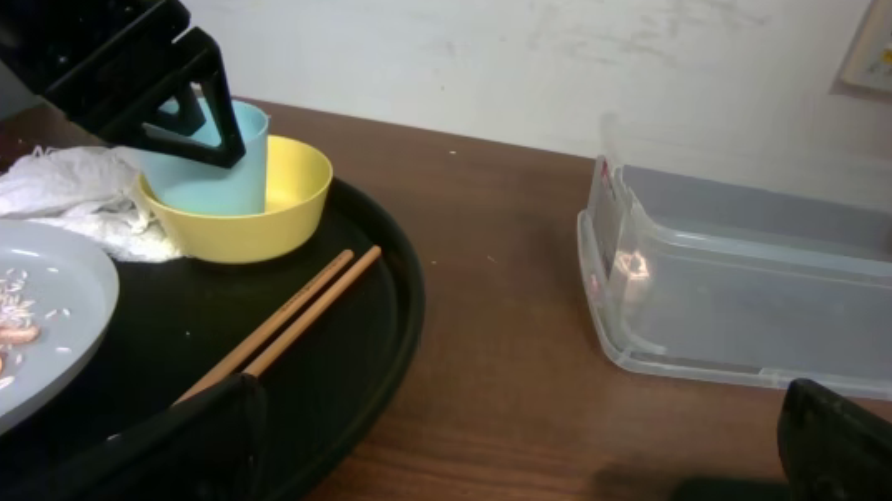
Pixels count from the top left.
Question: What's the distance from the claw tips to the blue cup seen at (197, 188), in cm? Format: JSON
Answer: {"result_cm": 30.4}

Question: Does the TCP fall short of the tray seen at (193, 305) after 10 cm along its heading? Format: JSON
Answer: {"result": true}

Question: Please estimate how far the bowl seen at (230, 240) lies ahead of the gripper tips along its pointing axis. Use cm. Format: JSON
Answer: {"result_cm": 22.5}

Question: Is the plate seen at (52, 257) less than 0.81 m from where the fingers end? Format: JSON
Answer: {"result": true}

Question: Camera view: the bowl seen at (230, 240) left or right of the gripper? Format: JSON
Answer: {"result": "left"}

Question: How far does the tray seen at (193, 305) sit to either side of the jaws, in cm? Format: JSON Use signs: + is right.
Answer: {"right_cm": -19.7}

